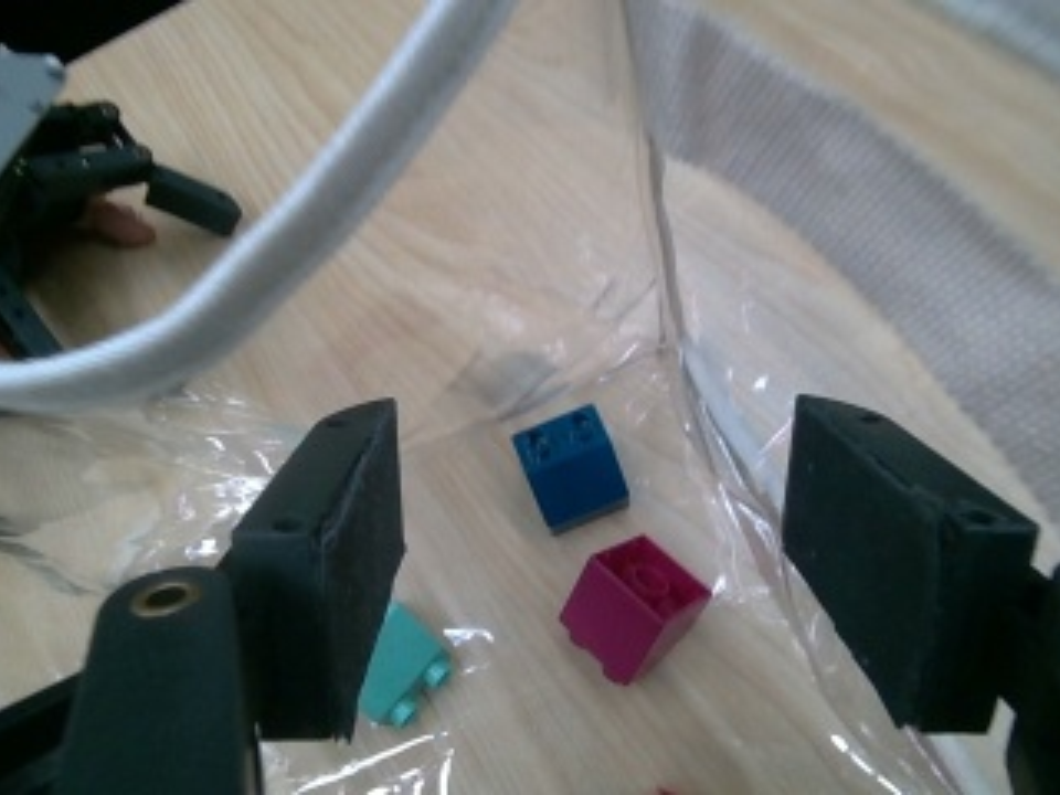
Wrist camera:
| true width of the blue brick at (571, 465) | 3.0 centimeters |
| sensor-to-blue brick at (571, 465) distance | 24.4 centimeters |
